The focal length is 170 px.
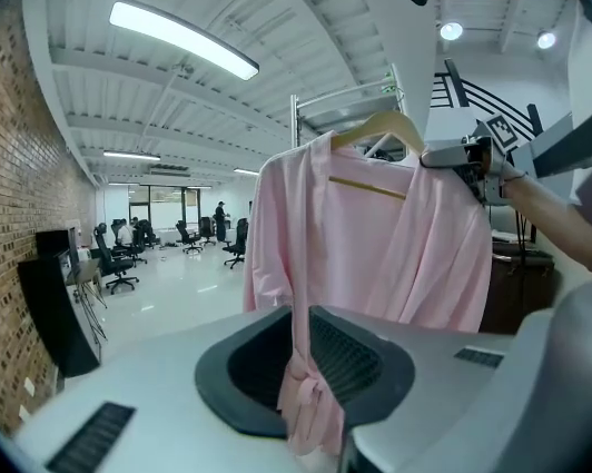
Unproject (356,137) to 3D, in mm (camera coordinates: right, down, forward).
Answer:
(106, -172, 251)

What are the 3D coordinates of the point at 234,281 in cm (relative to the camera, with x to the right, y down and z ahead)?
(-136.6, 99.9, 355.9)

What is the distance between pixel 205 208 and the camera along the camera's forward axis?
535.4cm

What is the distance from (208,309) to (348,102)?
10.167 ft

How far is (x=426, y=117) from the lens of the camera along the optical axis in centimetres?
181.8

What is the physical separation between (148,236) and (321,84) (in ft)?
22.865

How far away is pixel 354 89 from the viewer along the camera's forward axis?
2.368 feet

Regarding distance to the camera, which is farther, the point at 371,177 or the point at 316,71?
the point at 316,71

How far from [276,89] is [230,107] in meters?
0.765

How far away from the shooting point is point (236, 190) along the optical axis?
549.2cm

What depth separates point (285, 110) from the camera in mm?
2558

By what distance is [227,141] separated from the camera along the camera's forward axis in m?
3.636

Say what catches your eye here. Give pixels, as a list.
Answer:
- pink sash (305,419)
- bare forearm (550,218)

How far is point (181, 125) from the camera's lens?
2533mm

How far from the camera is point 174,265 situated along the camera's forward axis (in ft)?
13.531

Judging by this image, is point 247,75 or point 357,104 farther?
point 247,75

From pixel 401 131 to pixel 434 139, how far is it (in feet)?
12.649

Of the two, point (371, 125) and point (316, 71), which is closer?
point (371, 125)
